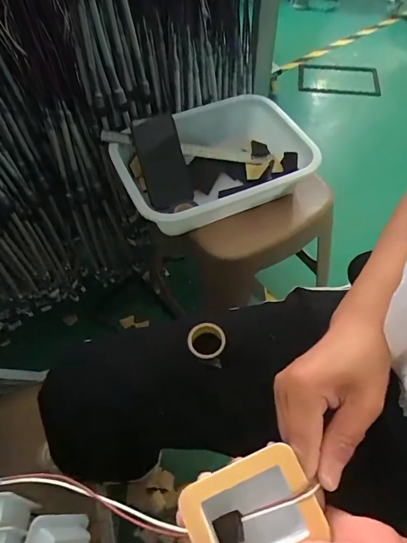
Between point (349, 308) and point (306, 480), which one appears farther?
point (349, 308)

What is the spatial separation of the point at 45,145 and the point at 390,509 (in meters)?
0.762

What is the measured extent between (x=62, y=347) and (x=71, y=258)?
293 mm

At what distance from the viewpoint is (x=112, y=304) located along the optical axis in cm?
109.5

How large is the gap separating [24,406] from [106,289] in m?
0.350

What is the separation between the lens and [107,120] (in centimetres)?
71.6

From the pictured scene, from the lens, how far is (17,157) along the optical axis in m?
0.726

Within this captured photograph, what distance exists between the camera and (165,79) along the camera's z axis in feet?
2.543

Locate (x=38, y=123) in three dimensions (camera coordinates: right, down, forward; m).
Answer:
(-0.297, -0.264, 0.702)

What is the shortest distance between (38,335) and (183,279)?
1.395ft

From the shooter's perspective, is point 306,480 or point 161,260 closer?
point 306,480

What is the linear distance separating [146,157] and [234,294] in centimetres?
58.9

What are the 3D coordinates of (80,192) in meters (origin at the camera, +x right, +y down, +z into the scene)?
(-0.253, -0.163, 0.807)

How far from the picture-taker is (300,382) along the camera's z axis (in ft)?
0.850

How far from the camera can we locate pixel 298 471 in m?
0.248

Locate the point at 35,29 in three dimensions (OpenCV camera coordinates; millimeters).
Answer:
(-284, -409, 663)

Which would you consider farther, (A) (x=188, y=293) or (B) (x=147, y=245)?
(A) (x=188, y=293)

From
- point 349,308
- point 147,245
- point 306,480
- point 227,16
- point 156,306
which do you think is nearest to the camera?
point 306,480

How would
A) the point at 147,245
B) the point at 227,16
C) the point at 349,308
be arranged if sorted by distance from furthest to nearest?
the point at 147,245 → the point at 227,16 → the point at 349,308

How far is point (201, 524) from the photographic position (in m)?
0.238

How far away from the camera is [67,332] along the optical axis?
108.5cm

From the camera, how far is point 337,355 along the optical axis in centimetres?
27.4

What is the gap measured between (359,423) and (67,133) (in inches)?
26.98
